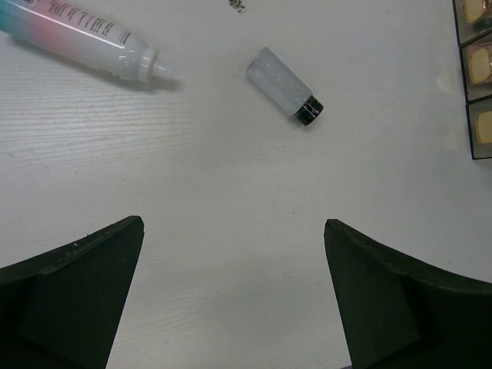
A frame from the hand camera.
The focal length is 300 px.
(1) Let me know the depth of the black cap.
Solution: 32.2 centimeters.
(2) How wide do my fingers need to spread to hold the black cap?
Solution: 2.0 centimeters.
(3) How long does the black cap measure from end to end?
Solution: 2.8 centimeters.
